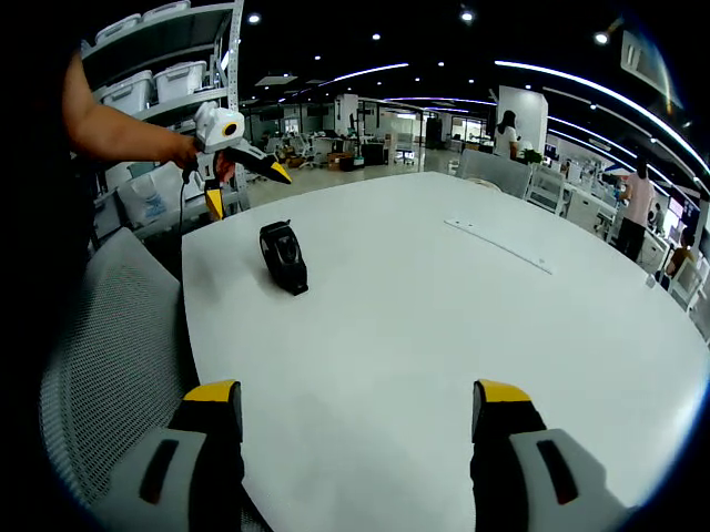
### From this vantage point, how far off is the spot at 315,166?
484.8 centimetres

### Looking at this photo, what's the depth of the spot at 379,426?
18.0 centimetres

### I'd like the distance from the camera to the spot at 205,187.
28.2 centimetres

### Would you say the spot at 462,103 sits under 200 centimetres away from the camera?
nope

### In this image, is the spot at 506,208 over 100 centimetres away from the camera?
nope

